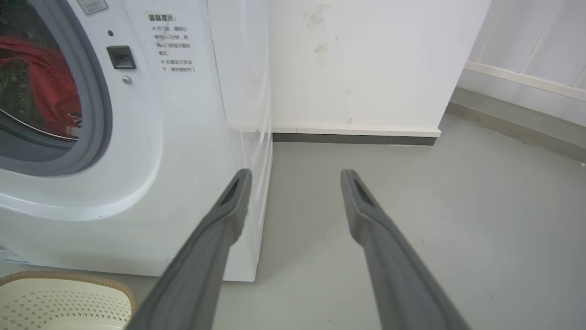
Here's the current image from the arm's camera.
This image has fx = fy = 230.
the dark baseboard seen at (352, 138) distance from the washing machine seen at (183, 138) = 78.8 centimetres.
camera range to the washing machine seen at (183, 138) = 25.6 centimetres.
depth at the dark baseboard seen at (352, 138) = 94.3 centimetres.
